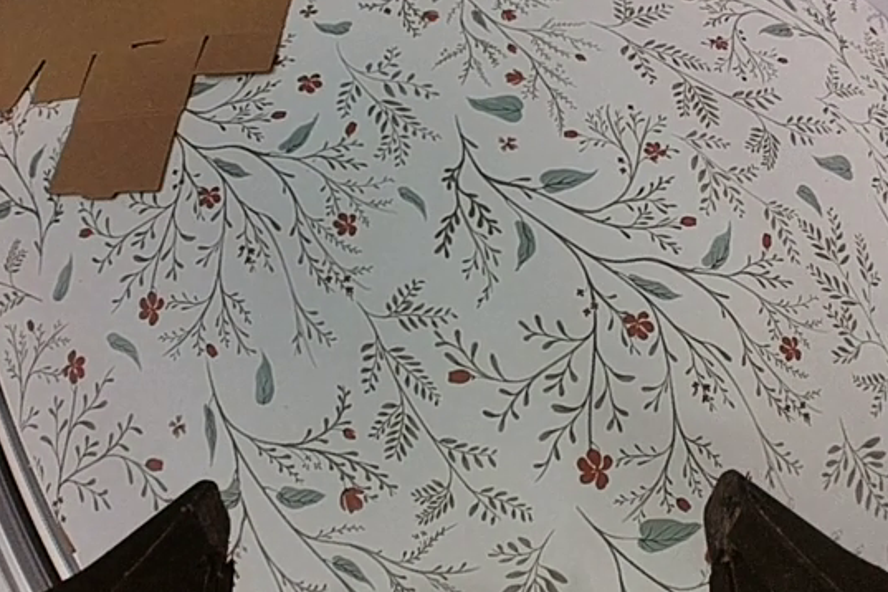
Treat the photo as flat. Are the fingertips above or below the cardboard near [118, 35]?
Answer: below
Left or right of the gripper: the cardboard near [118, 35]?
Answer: left
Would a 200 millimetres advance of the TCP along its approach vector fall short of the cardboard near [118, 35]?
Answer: yes
